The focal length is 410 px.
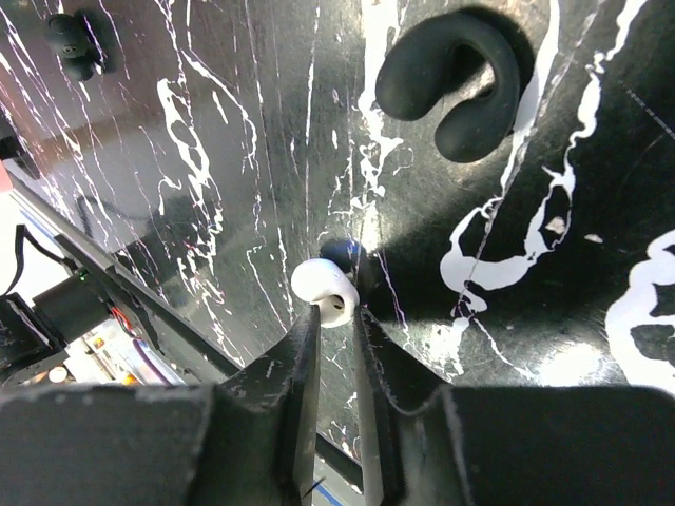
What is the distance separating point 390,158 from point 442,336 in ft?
0.193

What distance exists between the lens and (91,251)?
17.40 inches

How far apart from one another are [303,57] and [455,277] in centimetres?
7.0

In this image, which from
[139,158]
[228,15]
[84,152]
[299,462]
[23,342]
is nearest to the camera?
[299,462]

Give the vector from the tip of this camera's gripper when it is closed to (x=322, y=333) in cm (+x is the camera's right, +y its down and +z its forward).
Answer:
(-0.7, 1.4, 3.3)

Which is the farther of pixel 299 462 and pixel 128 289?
pixel 128 289

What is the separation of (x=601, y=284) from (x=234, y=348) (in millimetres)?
243

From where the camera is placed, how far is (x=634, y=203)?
73 millimetres

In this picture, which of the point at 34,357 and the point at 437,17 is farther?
the point at 34,357

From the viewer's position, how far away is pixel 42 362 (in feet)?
1.332

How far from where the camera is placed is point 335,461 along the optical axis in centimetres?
28.1

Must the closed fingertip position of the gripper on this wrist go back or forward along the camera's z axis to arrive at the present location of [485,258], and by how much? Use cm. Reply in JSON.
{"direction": "back", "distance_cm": 4.7}

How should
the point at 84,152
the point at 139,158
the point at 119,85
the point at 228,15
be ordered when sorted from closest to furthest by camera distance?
1. the point at 228,15
2. the point at 119,85
3. the point at 139,158
4. the point at 84,152

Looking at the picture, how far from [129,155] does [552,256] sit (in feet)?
0.700

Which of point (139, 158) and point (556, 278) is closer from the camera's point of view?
point (556, 278)

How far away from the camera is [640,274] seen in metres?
0.079

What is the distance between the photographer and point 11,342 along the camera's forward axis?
0.384 meters

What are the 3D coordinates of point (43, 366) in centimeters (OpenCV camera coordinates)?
(-30.3, 11.1, 41.5)

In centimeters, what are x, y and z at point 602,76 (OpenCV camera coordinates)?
(4.2, -2.9, 6.6)

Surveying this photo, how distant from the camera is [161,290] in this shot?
33.1 centimetres

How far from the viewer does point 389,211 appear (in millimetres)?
115

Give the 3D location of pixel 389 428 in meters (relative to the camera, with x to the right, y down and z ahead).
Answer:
(0.005, 0.019, 0.046)

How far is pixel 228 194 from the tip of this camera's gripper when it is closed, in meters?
0.067

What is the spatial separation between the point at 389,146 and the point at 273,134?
0.045m

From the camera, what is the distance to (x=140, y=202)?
24.9cm

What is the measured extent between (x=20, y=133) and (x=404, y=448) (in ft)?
1.476

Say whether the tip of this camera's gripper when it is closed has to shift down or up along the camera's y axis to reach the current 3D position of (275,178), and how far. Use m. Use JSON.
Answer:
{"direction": "up", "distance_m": 0.046}
